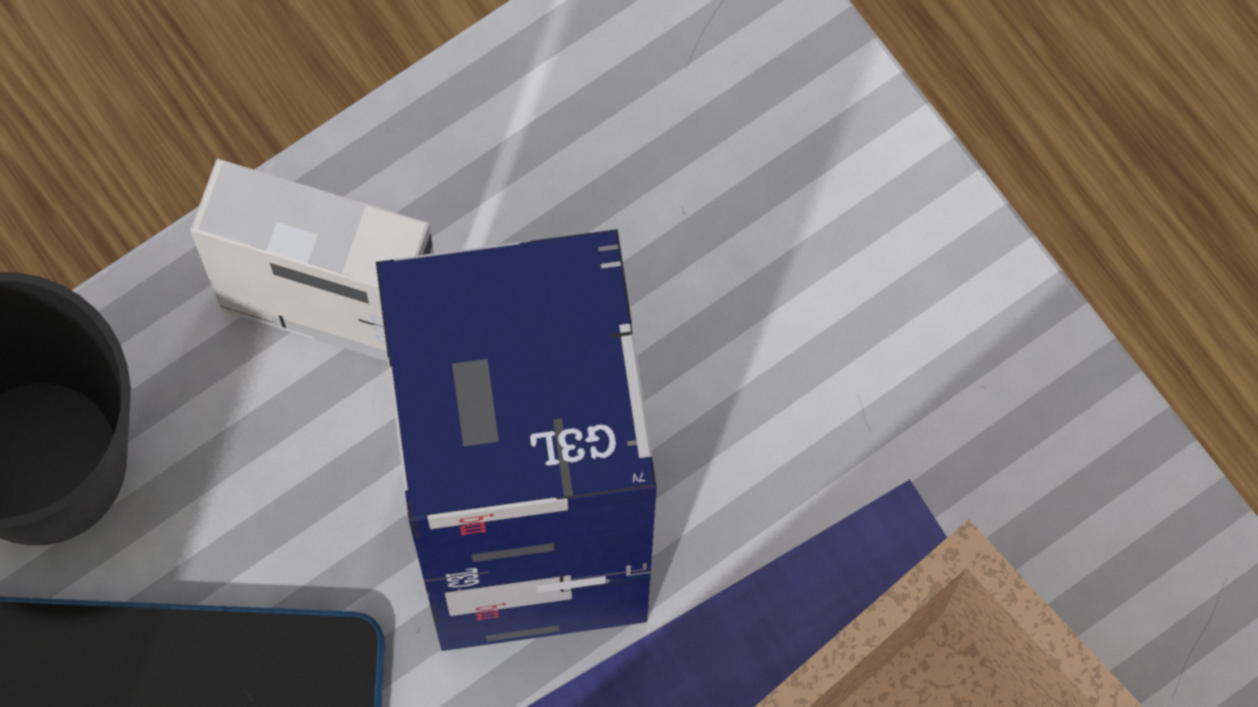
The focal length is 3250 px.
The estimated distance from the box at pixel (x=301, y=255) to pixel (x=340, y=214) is 1.8cm.
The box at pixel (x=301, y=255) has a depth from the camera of 102.5cm.
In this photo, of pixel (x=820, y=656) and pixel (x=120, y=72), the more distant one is pixel (x=120, y=72).
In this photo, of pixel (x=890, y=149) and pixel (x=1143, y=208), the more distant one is pixel (x=1143, y=208).
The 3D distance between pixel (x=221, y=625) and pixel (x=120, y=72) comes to 98.7cm.
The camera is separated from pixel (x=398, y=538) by 109.1cm.
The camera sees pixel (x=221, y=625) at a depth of 107.4cm.
